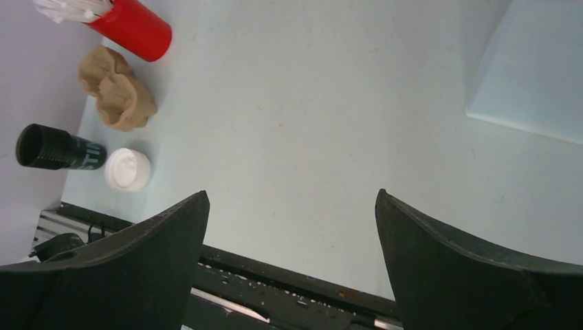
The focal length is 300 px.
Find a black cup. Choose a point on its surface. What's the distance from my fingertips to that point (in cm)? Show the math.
Where the fingertips would meet: pixel (290, 198), depth: about 14.9 cm
Black cup: pixel (51, 149), depth: about 59.0 cm
Forward = object depth - fingertip depth = 59.0 - 14.9 = 44.1 cm
Right of the fingertips: about -48.6 cm
Down from the fingertips: about -4.8 cm
Distance = sqrt(forward^2 + right^2 + down^2) = sqrt(44.1^2 + (-48.6)^2 + (-4.8)^2) = 65.8 cm
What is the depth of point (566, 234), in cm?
37.4
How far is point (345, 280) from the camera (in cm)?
46.4
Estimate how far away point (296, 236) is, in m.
0.505
